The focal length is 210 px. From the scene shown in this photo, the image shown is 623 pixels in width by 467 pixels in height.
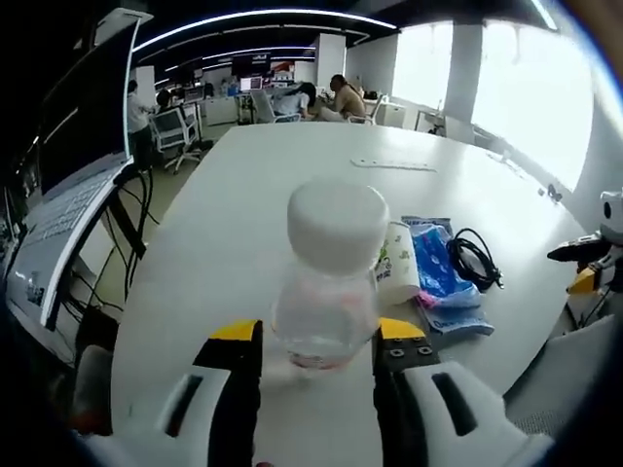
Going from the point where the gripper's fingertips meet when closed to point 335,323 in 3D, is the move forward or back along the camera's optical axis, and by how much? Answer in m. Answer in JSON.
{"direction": "back", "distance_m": 0.052}

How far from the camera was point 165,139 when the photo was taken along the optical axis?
1907 millimetres

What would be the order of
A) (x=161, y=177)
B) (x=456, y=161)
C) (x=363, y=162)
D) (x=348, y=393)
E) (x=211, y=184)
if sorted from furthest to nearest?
1. (x=161, y=177)
2. (x=456, y=161)
3. (x=363, y=162)
4. (x=211, y=184)
5. (x=348, y=393)

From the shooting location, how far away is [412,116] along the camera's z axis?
10.425 ft

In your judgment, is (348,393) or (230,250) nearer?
(348,393)

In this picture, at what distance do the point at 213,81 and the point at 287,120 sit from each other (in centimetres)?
426.7

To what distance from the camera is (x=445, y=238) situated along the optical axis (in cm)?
28.3

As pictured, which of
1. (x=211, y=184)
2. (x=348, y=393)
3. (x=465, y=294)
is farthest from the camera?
(x=211, y=184)

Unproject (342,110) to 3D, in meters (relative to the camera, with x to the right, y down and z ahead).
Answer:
(0.316, -1.571, 2.310)

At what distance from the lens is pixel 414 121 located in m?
3.15

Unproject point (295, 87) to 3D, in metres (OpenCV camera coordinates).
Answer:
(-0.287, -1.864, 2.154)

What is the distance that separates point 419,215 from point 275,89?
290.5cm

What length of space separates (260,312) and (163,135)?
285.9 centimetres

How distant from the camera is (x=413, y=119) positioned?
10.340 feet

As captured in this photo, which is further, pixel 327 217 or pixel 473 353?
pixel 473 353

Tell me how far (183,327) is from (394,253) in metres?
0.25

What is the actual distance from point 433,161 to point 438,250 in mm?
549

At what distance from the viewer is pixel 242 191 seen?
15.63 inches

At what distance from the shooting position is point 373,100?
8.840 feet

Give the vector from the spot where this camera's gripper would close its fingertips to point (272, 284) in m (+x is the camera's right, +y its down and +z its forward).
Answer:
(-0.052, 0.013, 0.112)

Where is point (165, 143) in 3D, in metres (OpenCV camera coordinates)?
(-1.967, -1.145, 1.935)

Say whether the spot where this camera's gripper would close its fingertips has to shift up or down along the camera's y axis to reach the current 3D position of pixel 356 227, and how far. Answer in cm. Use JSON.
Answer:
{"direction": "up", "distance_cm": 5.2}

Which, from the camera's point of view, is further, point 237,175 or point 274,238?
point 237,175

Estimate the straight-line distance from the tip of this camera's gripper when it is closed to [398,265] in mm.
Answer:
112

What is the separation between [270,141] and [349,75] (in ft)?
18.99

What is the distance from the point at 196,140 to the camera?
2683 millimetres

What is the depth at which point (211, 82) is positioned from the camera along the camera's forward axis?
393.8cm
